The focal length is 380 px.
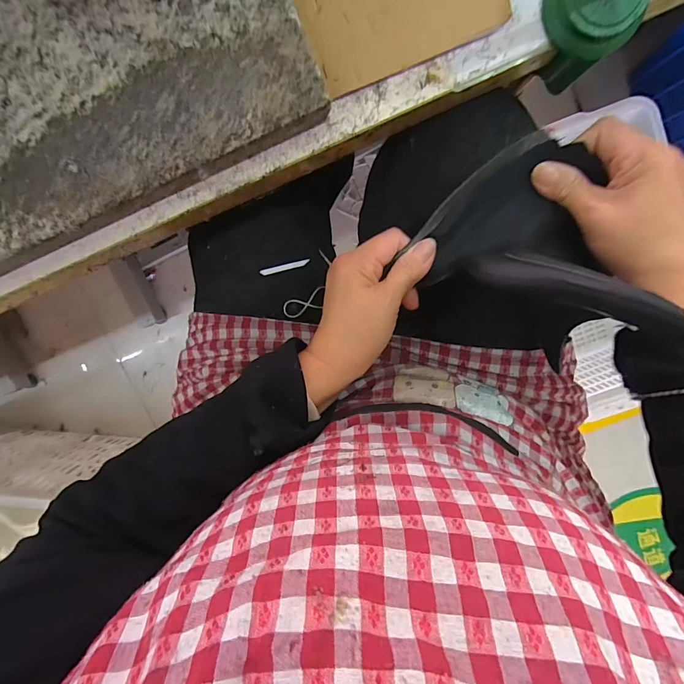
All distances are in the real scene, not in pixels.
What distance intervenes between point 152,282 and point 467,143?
96.5 cm

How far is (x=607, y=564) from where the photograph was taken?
0.156 metres

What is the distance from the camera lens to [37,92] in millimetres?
239

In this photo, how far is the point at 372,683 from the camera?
0.109m

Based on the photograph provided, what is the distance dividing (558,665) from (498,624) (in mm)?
19

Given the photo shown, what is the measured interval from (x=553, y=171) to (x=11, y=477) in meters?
1.127

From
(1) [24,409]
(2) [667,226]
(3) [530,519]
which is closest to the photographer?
(3) [530,519]

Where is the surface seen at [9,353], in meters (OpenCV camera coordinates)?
(-1.010, 0.034, 1.148)

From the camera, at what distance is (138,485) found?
25.6cm

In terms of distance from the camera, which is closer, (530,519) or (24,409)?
(530,519)

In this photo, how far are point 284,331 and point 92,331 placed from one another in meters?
1.097

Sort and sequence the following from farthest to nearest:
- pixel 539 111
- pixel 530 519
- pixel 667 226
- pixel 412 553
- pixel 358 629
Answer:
pixel 539 111 → pixel 667 226 → pixel 530 519 → pixel 412 553 → pixel 358 629

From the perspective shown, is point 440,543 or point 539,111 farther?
point 539,111

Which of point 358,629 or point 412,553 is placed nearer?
point 358,629

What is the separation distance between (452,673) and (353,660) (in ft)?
0.097

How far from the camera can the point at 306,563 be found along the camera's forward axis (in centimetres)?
13.6

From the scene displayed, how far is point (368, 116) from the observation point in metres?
0.260

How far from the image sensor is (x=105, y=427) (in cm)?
113.9

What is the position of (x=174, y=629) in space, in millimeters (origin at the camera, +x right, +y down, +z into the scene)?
(-57, 97, 128)

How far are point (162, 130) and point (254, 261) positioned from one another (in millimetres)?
158

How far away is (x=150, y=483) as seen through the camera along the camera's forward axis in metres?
0.257

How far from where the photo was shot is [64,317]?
1162mm

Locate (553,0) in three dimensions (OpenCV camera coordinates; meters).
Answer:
(0.133, -0.214, 0.237)
